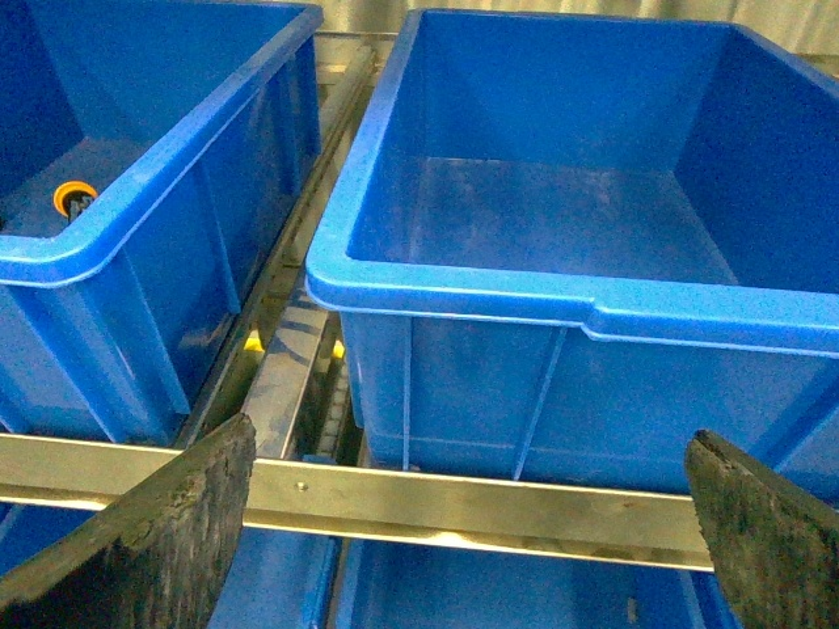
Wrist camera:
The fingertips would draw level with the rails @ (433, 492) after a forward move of thirteen centimetres.
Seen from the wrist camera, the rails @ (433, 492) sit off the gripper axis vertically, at seventeen centimetres down.
